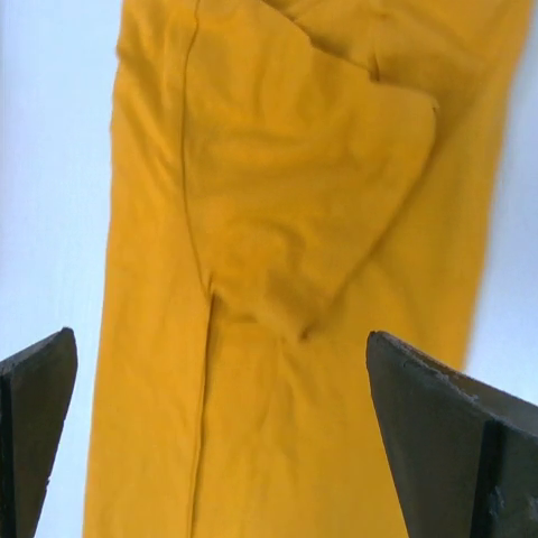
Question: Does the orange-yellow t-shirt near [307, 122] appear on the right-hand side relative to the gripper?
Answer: yes

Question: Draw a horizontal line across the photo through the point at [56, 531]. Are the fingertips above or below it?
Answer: above

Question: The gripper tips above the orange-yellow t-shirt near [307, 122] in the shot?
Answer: no

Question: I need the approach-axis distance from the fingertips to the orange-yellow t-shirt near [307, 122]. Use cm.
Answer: 16.1 cm

